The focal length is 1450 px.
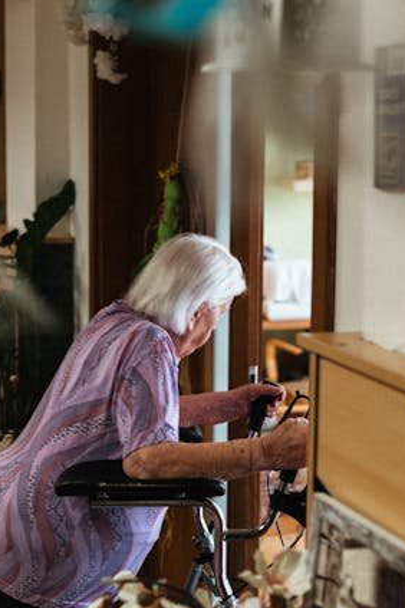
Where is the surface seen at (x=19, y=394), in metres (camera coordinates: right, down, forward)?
(-0.54, 0.27, 4.25)

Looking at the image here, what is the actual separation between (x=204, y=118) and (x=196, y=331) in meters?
0.40

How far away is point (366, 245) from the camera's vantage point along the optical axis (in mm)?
1989

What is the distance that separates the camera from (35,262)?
450 cm

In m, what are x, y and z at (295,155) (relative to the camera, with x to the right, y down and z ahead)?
(0.08, -0.13, 1.30)

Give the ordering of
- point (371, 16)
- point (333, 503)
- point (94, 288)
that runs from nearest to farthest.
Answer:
point (371, 16)
point (333, 503)
point (94, 288)

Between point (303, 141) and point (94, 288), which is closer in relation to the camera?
point (303, 141)

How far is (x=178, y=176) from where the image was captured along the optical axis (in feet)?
12.7

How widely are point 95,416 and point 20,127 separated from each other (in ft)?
8.18

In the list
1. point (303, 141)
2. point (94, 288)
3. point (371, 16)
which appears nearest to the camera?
point (303, 141)

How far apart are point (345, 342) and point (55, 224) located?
272 centimetres

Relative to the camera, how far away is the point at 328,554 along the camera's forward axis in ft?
6.15

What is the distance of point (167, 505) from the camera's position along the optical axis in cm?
259

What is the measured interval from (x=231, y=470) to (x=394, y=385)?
0.71 m

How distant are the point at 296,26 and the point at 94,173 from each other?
10.1 feet

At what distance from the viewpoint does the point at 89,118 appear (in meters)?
4.33

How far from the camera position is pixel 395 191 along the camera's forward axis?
1786mm

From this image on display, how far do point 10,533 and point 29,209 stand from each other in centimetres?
242

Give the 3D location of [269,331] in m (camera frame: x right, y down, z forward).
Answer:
(0.33, 0.14, 7.27)

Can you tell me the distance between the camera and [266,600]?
6.19 feet

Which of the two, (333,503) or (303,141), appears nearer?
(303,141)

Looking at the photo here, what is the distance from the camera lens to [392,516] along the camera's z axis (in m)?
1.76
